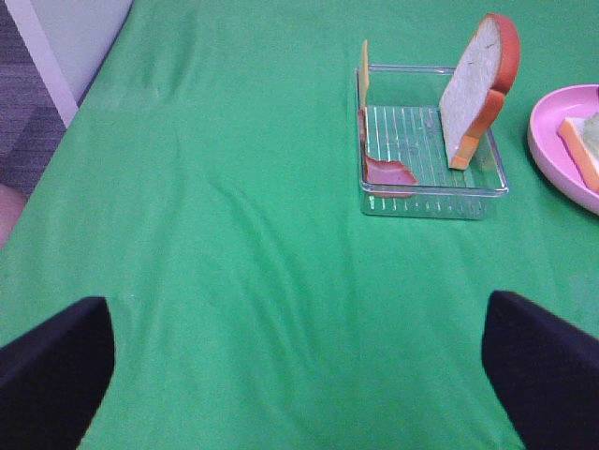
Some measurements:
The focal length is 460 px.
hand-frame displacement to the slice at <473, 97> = 17.9 cm to the right, 0.7 cm up, 36.3 cm forward.
